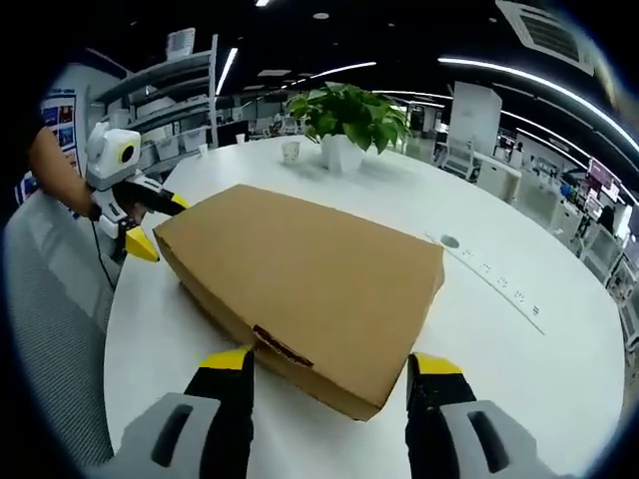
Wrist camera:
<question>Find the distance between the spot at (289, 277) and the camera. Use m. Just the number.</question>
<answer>0.135</answer>
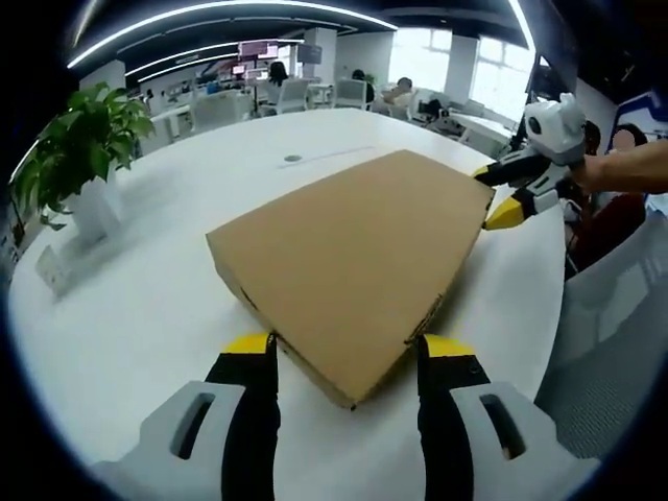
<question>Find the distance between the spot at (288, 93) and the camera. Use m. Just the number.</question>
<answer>2.197</answer>
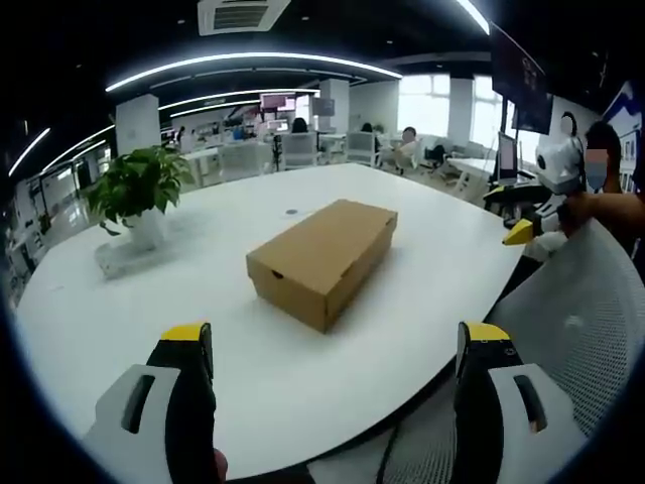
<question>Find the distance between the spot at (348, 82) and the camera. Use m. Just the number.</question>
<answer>5.673</answer>
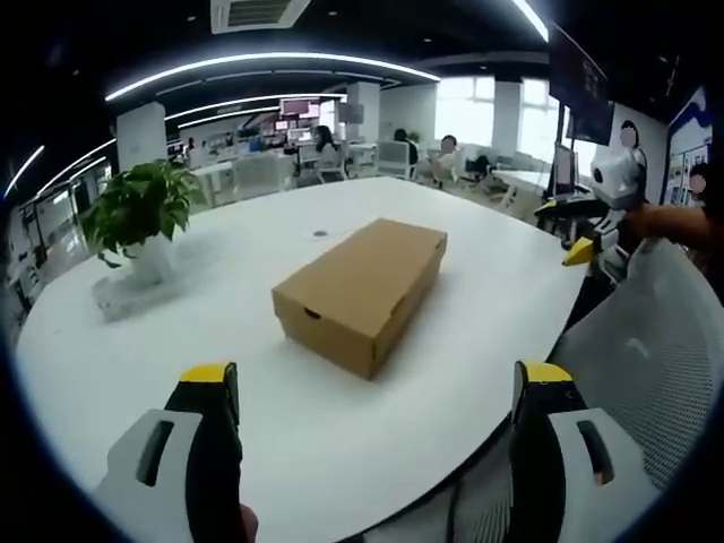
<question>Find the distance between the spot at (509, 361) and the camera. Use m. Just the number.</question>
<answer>0.295</answer>
